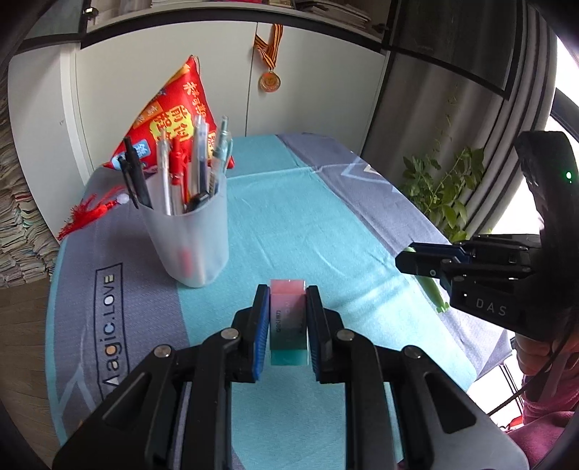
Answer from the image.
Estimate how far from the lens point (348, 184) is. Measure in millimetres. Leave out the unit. 374
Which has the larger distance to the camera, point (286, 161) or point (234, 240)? point (286, 161)
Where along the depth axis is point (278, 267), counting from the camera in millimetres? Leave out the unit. 231
